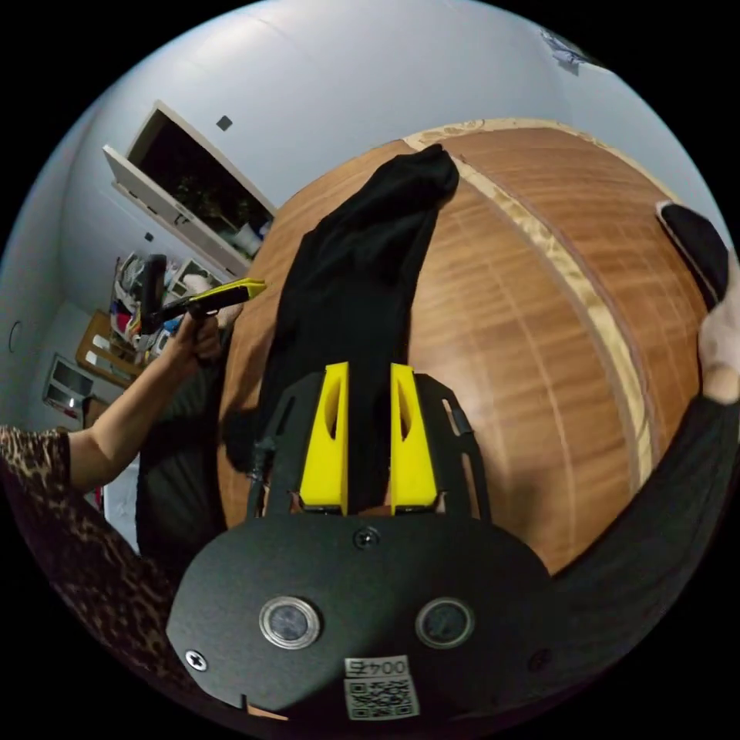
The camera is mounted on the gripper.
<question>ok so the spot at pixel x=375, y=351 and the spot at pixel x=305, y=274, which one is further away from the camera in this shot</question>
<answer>The spot at pixel x=305, y=274.</answer>
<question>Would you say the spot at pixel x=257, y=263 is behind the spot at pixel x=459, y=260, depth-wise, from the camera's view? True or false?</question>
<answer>True.</answer>
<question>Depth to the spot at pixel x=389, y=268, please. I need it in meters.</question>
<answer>About 0.324 m.</answer>
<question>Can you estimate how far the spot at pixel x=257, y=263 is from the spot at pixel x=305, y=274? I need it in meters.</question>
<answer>About 0.468 m.</answer>
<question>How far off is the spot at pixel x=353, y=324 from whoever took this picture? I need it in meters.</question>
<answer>About 0.320 m.</answer>
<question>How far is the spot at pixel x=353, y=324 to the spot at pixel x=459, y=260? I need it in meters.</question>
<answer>About 0.193 m.</answer>
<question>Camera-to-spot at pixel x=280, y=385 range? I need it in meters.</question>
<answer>About 0.352 m.</answer>
